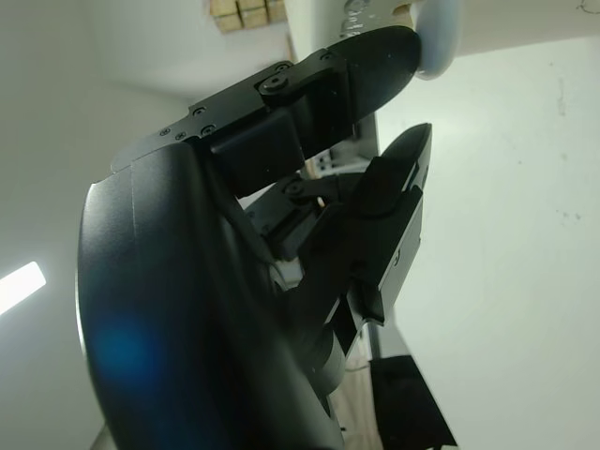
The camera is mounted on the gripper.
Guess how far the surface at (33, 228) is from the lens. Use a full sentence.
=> The z-distance from the camera to the surface at (33, 228) is 2.57 meters.
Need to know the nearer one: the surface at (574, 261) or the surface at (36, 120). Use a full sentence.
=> Depth-wise, of the surface at (574, 261) and the surface at (36, 120), the nearer is the surface at (574, 261).
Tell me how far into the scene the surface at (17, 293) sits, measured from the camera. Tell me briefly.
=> The surface at (17, 293) sits 2.44 meters from the camera.
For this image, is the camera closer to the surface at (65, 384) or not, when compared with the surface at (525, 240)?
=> No.
